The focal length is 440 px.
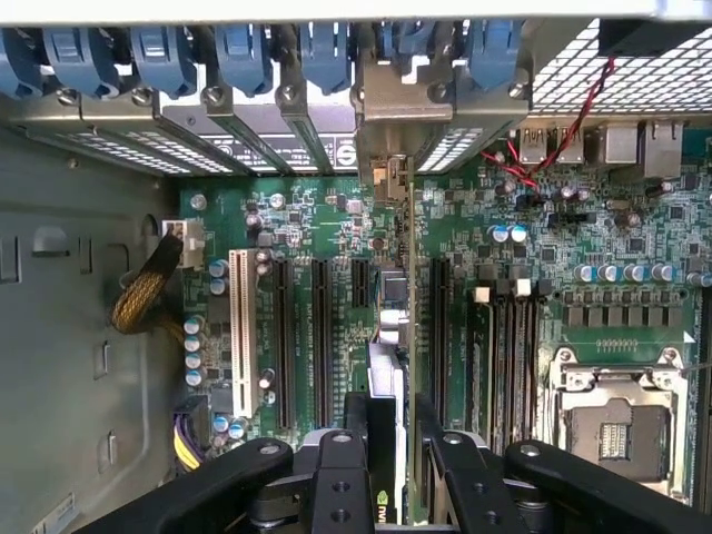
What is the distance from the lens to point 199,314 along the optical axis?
0.232 m

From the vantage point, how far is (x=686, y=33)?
0.287 feet

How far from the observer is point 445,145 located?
6.08 inches

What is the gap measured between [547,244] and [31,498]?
0.238m

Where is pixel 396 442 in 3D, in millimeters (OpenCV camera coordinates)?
(13, 56, 143)

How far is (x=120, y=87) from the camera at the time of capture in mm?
118

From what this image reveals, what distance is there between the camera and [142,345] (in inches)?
8.10

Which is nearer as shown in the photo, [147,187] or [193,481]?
[193,481]

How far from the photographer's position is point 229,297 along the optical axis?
8.85 inches

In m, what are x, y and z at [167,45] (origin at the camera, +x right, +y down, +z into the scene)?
(-0.045, -0.054, 0.104)

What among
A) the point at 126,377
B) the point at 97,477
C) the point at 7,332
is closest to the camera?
the point at 7,332

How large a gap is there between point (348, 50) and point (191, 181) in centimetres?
14.6

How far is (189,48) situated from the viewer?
0.109 m

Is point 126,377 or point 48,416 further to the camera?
point 126,377

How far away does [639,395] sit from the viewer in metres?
0.228

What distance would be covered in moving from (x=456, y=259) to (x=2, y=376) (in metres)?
0.189

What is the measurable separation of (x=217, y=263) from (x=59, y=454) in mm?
104

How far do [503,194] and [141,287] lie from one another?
0.171 meters

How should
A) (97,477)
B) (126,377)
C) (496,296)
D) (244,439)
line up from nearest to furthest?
(97,477) → (126,377) → (496,296) → (244,439)

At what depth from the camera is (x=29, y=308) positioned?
138 mm

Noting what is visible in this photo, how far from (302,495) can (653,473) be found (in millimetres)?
223

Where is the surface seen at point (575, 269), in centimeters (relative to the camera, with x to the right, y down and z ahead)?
(11.3, -0.1, 22.6)

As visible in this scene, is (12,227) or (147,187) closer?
(12,227)
